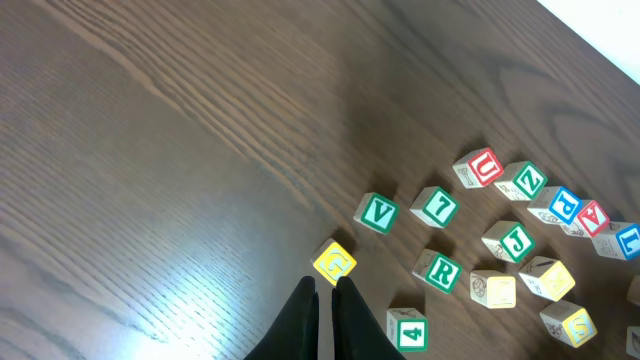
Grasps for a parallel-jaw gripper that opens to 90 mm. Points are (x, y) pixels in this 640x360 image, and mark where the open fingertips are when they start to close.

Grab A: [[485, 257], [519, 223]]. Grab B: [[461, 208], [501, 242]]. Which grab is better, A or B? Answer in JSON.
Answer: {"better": "A", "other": "finger_hits_object"}

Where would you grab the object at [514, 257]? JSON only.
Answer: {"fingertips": [[468, 249], [534, 232]]}

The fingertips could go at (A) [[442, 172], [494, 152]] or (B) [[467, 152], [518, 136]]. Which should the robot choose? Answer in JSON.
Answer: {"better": "A", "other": "finger_hits_object"}

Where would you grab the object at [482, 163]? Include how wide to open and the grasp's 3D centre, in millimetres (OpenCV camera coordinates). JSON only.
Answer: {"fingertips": [[443, 186], [500, 153]], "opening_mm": 75, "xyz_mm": [158, -11, 342]}

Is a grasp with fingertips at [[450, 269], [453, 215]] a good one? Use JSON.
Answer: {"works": false, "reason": "finger_hits_object"}

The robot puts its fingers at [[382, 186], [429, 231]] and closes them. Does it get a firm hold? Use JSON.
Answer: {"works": false, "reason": "blocked"}

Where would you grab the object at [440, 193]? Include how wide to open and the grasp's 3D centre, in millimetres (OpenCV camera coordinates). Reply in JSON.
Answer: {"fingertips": [[412, 175], [455, 230]], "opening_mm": 72, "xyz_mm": [115, 24, 334]}

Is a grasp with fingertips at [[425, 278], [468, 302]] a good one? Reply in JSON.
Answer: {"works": false, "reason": "finger_hits_object"}

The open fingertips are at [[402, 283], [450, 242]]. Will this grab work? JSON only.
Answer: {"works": true}

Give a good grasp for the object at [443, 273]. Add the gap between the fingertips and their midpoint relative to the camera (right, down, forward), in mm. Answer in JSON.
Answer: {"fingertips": [[426, 297], [443, 243]], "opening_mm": 57, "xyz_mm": [115, 91, 330]}

